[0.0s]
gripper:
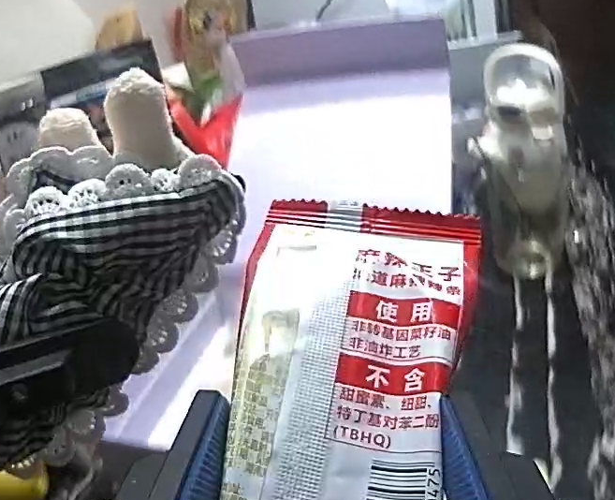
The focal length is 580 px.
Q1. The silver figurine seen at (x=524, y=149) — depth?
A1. ~23.3 in

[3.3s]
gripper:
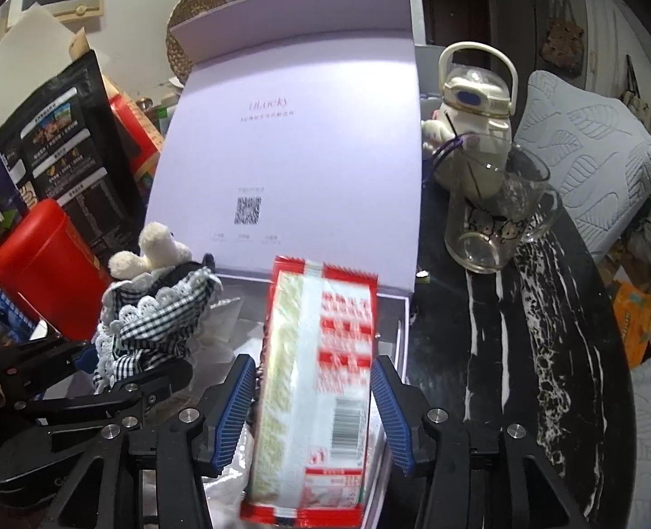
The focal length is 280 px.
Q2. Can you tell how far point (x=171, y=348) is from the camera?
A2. ~5.2 in

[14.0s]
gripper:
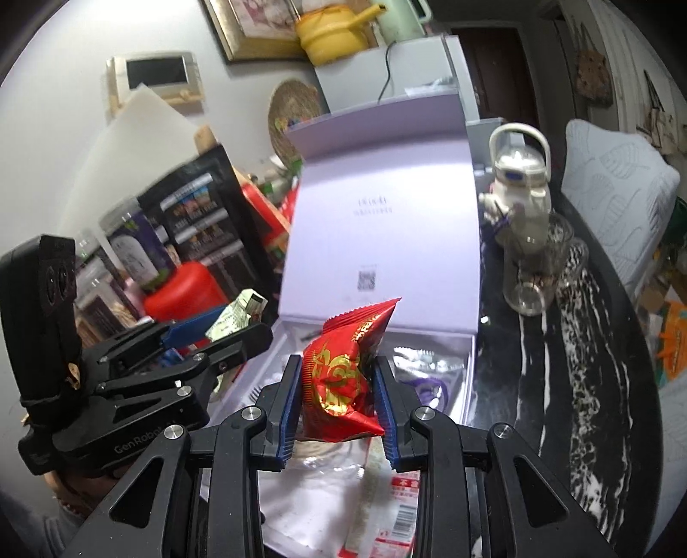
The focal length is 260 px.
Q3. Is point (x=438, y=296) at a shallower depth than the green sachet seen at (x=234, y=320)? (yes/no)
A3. No

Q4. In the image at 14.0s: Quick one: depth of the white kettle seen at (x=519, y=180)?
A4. ~10.4 in

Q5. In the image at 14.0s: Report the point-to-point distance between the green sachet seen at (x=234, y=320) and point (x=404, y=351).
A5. ~6.0 in

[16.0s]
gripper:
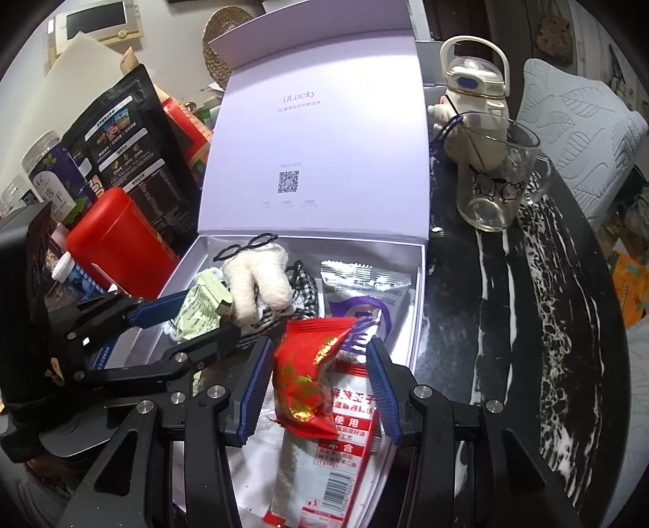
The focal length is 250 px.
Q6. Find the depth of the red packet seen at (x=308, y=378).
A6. ~4.4 in

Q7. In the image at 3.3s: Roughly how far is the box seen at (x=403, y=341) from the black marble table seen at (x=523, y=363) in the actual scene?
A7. ~4.8 in

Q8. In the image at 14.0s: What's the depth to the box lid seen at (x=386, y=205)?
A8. ~10.6 in

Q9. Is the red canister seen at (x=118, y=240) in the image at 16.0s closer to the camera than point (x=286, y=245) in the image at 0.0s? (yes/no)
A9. No

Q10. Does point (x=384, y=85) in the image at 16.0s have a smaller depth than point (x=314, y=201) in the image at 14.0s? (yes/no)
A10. Yes

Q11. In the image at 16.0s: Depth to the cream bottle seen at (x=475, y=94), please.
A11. ~7.6 in

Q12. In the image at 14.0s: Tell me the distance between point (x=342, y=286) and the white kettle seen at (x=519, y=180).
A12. ~10.8 in

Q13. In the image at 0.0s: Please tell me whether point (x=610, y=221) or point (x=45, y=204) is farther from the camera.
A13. Point (x=610, y=221)

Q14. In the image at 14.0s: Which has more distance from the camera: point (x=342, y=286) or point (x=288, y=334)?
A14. Point (x=288, y=334)

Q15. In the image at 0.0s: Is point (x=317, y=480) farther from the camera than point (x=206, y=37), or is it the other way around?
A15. Point (x=206, y=37)

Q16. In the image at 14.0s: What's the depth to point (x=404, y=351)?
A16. ~9.3 in

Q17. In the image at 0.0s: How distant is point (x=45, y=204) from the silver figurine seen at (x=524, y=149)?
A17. ~21.6 in

